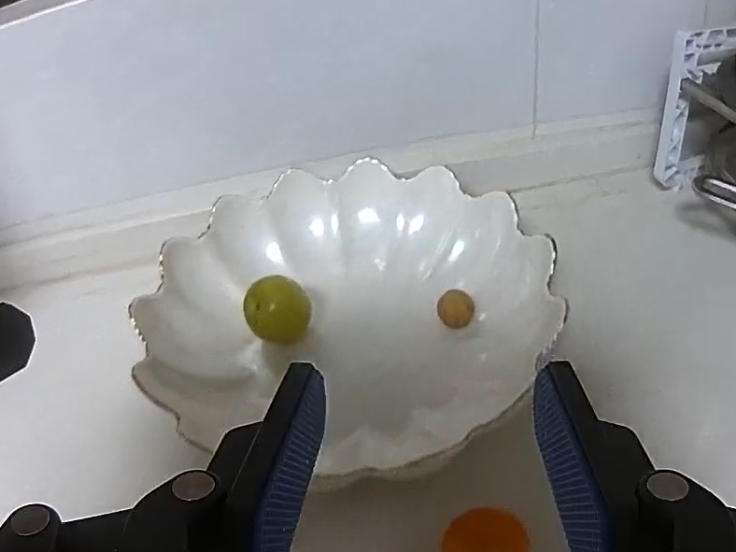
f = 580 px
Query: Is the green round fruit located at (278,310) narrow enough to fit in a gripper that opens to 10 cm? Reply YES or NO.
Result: YES.
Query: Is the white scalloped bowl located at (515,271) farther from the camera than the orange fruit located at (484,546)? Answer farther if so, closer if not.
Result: Farther.
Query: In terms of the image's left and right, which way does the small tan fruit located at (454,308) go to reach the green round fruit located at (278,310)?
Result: Left.
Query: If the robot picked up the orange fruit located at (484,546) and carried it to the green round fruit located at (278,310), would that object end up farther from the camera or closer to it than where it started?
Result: Farther.
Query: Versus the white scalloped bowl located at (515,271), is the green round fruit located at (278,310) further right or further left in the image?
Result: Left.
